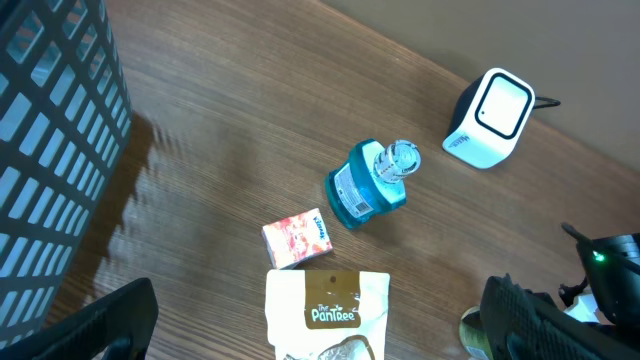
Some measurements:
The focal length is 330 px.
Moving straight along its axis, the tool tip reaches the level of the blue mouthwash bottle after 0.217 meters.
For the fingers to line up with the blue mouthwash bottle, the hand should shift 0.043 meters right.
